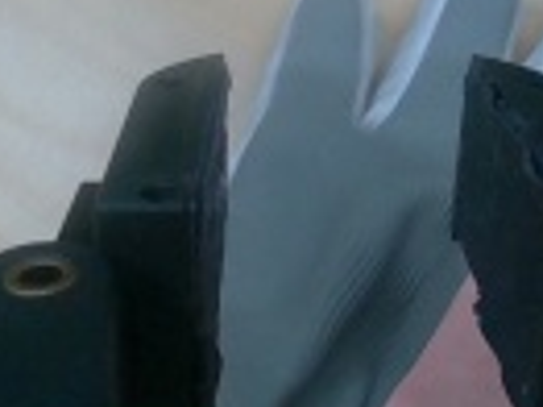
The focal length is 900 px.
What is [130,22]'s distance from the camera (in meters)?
0.239

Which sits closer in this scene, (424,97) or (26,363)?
(26,363)

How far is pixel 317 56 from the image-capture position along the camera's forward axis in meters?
0.206

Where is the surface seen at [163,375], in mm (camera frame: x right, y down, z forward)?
(-9, 15, 80)

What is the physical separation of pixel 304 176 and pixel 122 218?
4.31 inches

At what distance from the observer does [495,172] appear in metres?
0.092

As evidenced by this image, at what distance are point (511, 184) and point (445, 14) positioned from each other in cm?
13.2

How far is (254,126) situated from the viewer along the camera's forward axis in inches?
7.68

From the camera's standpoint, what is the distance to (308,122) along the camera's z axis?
0.192 metres

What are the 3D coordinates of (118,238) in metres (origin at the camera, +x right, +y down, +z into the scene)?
(-0.013, 0.003, 0.076)

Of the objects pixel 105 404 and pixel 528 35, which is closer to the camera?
pixel 105 404

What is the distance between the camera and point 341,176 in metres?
0.181

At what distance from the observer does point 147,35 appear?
0.777 ft

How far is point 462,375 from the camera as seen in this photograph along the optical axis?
15.2 centimetres

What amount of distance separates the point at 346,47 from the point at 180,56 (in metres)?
0.050

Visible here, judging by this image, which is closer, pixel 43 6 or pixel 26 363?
pixel 26 363

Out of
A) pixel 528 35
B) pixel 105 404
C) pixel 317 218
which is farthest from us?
pixel 528 35

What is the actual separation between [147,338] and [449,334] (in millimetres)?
88

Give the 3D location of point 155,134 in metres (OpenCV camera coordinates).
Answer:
(-0.011, -0.007, 0.087)

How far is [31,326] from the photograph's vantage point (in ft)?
0.218

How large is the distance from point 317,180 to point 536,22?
9.8 centimetres

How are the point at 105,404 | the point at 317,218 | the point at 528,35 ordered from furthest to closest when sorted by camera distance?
the point at 528,35 > the point at 317,218 > the point at 105,404

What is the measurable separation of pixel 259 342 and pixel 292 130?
49 mm
